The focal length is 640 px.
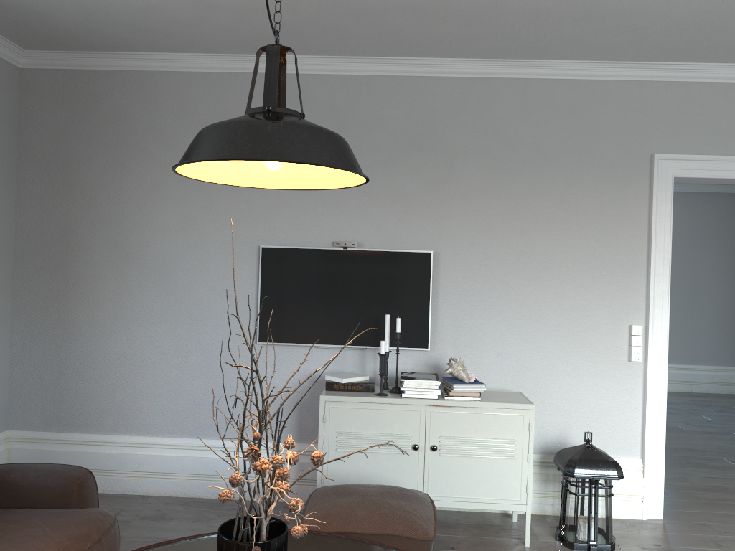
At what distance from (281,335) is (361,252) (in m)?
0.71

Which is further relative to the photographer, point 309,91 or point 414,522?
point 309,91

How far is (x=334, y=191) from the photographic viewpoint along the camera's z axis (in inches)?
155

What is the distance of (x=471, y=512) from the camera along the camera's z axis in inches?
151

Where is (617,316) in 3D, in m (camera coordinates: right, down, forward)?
(1.52, 0.28, 3.87)

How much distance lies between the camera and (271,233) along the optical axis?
396 centimetres

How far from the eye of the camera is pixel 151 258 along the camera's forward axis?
3999 millimetres

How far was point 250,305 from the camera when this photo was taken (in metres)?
3.97

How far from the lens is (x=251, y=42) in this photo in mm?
3692

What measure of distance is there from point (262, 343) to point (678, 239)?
662 cm

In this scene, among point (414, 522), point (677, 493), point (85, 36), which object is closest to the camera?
point (414, 522)

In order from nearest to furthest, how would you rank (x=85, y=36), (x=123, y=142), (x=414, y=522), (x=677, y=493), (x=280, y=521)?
(x=280, y=521) < (x=414, y=522) < (x=85, y=36) < (x=123, y=142) < (x=677, y=493)

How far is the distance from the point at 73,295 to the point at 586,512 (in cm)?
328

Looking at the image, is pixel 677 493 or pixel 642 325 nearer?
pixel 642 325

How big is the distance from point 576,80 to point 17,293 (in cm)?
373

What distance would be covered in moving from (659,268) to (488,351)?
3.76 feet

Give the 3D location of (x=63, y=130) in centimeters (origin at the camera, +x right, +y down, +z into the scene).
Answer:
(-192, -89, 403)

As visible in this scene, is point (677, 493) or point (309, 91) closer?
point (309, 91)

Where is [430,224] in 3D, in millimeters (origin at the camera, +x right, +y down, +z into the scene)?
(387, -286, 3922)

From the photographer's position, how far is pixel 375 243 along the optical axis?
12.9 ft

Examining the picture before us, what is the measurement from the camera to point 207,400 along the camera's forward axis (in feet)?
13.0

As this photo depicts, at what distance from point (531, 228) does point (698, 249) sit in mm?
5641

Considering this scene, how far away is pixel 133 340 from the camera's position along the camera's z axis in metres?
4.00
